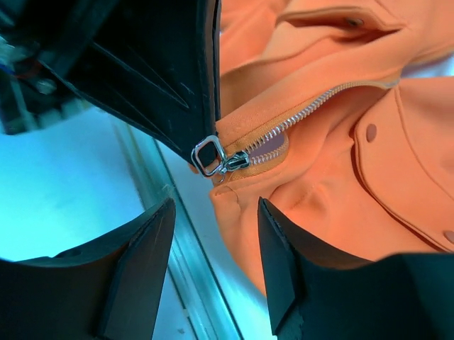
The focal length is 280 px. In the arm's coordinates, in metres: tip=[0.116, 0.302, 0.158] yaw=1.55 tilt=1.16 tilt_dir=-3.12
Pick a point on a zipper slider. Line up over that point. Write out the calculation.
Zipper slider: pixel (229, 164)
Going straight down, the gripper lands at: (217, 207)
Error right in the image ≈ 0.008 m
Error up in the image ≈ 0.020 m
Image right, in the arm's axes = (cos(yaw), sin(yaw)) = (cos(1.55), sin(1.55)) = (0.021, 1.000)
Image up, in the arm's axes = (-sin(yaw), cos(yaw)) = (-1.000, 0.021)
Move = error right · image right + error up · image up = 0.008 · (0.021, 1.000) + 0.020 · (-1.000, 0.021) = (-0.020, 0.008) m
Target = tip + move = (0.116, 0.302) + (-0.020, 0.008) = (0.096, 0.310) m
Distance to move = √((-0.020)² + 0.008²) = 0.022 m
Lined up to begin with (within 0.02 m)? 0.022 ≥ 0.02, so no
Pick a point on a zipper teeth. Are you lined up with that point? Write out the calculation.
Zipper teeth: pixel (331, 92)
Going straight down, the gripper lands at: (217, 207)
Error right in the image ≈ 0.066 m
Error up in the image ≈ 0.065 m
Image right, in the arm's axes = (cos(yaw), sin(yaw)) = (cos(1.55), sin(1.55)) = (0.021, 1.000)
Image up, in the arm's axes = (-sin(yaw), cos(yaw)) = (-1.000, 0.021)
Move = error right · image right + error up · image up = 0.066 · (0.021, 1.000) + 0.065 · (-1.000, 0.021) = (-0.064, 0.067) m
Target = tip + move = (0.116, 0.302) + (-0.064, 0.067) = (0.052, 0.369) m
Distance to move = √((-0.064)² + 0.067²) = 0.093 m
Lined up (within 0.02 m)? 0.093 ≥ 0.02, so no
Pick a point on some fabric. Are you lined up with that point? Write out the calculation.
Fabric: pixel (363, 177)
Going straight down, the gripper lands at: (217, 207)
Error right in the image ≈ 0.121 m
Error up in the image ≈ 0.042 m
Image right, in the arm's axes = (cos(yaw), sin(yaw)) = (cos(1.55), sin(1.55)) = (0.021, 1.000)
Image up, in the arm's axes = (-sin(yaw), cos(yaw)) = (-1.000, 0.021)
Move = error right · image right + error up · image up = 0.121 · (0.021, 1.000) + 0.042 · (-1.000, 0.021) = (-0.039, 0.122) m
Target = tip + move = (0.116, 0.302) + (-0.039, 0.122) = (0.077, 0.424) m
Distance to move = √((-0.039)² + 0.122²) = 0.128 m
Lined up (within 0.02 m)? 0.128 ≥ 0.02, so no
